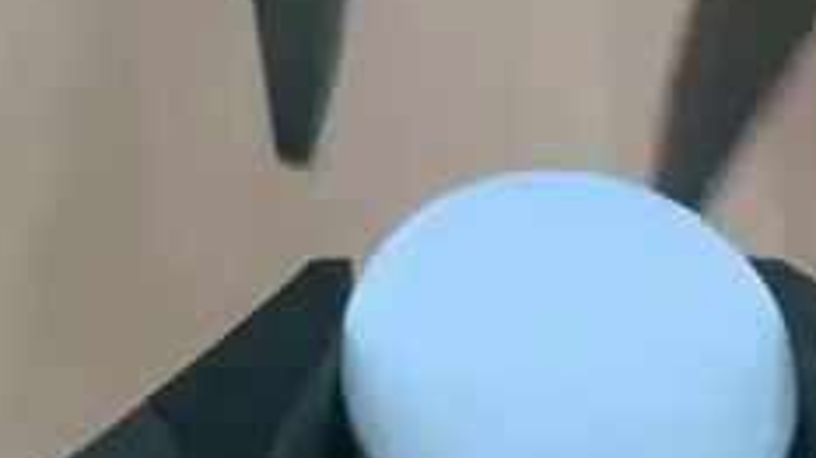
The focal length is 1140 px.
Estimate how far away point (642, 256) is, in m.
0.094
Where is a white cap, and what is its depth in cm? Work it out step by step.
Pixel: (565, 326)
Edge pixels: (344, 375), (793, 375)
Size in the image = 793 - 344 = 449 px
Physical size ~ 3.4 cm
Distance = focal length * physical size / size in the image = 1140 * 3.4 / 449 = 8.6 cm
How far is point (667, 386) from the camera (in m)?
0.087
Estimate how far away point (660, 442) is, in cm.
8.4
